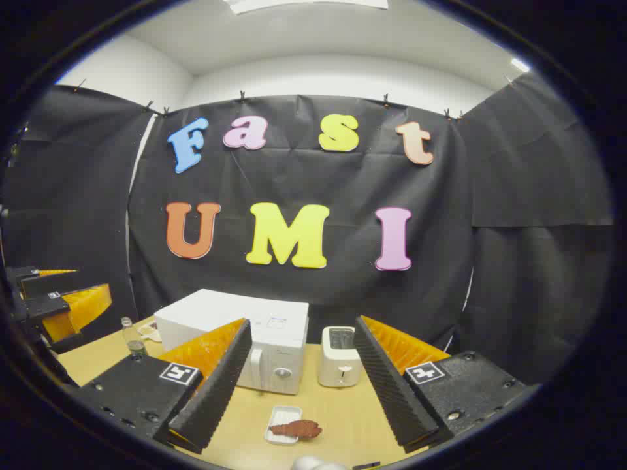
I'd like the distance from the camera to the white microwave oven at 277,343. Report lengths in cm.
Answer:
40.7 centimetres
How far away from the viewer does the point at 347,140 sit in cm?
Answer:
93.4 centimetres
Work out how far the white microwave oven at 277,343 is from the point at 382,173. Report lengths in cm.
Answer:
89.1 centimetres
Please determine how far apart the point at 255,362 and the white toaster at 339,356 are. Report lengths in cm.
Answer:
23.8 centimetres
Depth comparison between the point at 287,344 and the white toaster at 339,356: which is farther?
Answer:
The white toaster at 339,356
